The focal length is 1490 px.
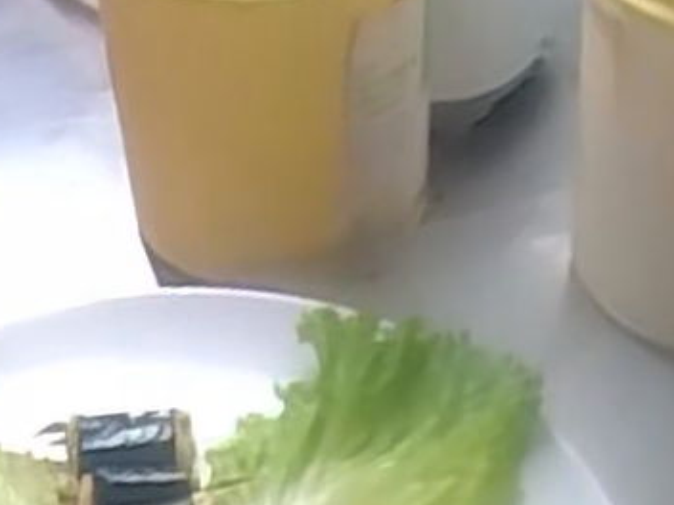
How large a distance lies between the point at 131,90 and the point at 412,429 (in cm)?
23.9

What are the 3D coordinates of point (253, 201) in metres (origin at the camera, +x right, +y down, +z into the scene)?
(-0.044, -0.027, 0.782)

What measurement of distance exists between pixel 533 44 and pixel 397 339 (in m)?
0.312

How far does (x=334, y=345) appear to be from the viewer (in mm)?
637

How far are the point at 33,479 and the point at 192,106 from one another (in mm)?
219

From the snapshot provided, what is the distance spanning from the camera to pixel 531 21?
87.9 centimetres

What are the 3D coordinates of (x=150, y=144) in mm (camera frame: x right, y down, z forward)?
(-96, -56, 761)

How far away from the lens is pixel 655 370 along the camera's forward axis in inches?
26.12

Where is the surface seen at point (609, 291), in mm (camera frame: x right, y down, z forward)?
(121, 17, 674)

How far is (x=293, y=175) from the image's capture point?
0.767 metres

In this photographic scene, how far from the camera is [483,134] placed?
3.002 feet

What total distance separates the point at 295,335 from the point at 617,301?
0.146m

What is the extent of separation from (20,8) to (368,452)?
54.9 centimetres

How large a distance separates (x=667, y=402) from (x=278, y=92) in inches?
9.11

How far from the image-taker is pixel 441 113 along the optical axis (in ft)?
2.889

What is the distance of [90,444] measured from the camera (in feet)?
2.002

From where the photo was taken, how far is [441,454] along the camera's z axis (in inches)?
22.24

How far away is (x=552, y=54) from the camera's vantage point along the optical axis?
35.75 inches
